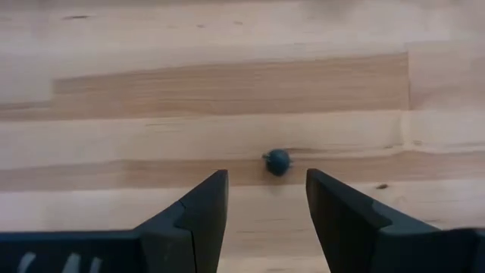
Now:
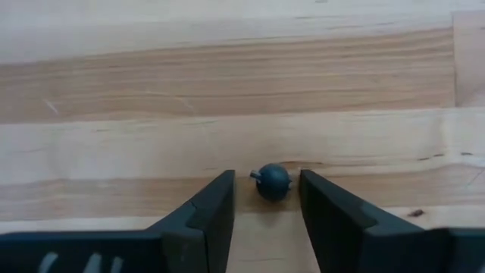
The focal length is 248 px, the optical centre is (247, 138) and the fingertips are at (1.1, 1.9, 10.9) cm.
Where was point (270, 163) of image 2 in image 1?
[276, 148]
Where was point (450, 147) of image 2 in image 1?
[406, 139]
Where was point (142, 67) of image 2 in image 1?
[182, 78]
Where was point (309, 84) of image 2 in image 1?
[302, 92]
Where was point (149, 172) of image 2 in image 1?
[186, 155]
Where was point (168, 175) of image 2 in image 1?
[200, 157]
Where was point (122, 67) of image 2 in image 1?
[168, 78]
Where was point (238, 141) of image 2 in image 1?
[252, 133]
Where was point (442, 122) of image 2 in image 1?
[401, 120]
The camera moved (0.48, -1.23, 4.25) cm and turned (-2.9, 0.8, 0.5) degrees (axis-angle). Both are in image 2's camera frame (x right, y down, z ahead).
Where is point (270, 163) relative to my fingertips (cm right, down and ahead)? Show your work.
Match in image 1: (276, 148)
Lens distortion: small
With the camera's turn undone = (276, 148) rotated by (2.9, -0.8, -0.5) degrees = (273, 135)
Parallax in y = 135 − 163 = -28 px
Pixels from centre = 135 − 138 = -3 px
Depth = (focal length × move down − pixels from centre × move ahead) / parallax = (248 × (-1.23) − (-3) × 4.25) / (-28) = (-305.04 − (-12.75)) / (-28) = -292.29 / (-28) = 10.4 cm
Right of the camera = (x − centre x) × depth / focal length = (270 − 247) × 10.4 / 248 = 1.0 cm
Down from the camera = (y − centre y) × depth / focal length = (163 − 138) × 10.4 / 248 = 1.0 cm
Offset = (right, down, depth) − fingertips = (1.0, 1.0, 10.4) − (1.1, 1.9, 10.9) = (-0.1, -0.9, -0.5) cm
Between the fingers? yes
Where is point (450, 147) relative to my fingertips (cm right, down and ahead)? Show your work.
Match in image 1: (406, 139)
Lens distortion: small
With the camera's turn undone = (406, 139) rotated by (2.9, -0.8, -0.5) degrees = (401, 125)
Parallax in x = 401 − 450 = -49 px
Pixels from centre = 401 − 247 = 154 px
Depth = (focal length × move right − pixels from centre × move ahead) / parallax = (248 × 0.48 − 154 × 4.25) / (-49) = (119.04 − 654.5) / (-49) = -535.46 / (-49) = 10.9 cm
Right of the camera ≈ 9.1 cm
Down from the camera ≈ 0.4 cm
Offset = (right, down, depth) − fingertips = (9.1, 0.4, 10.9) − (1.1, 1.9, 10.9) = (8.0, -1.5, 0.0) cm
Between the fingers? no
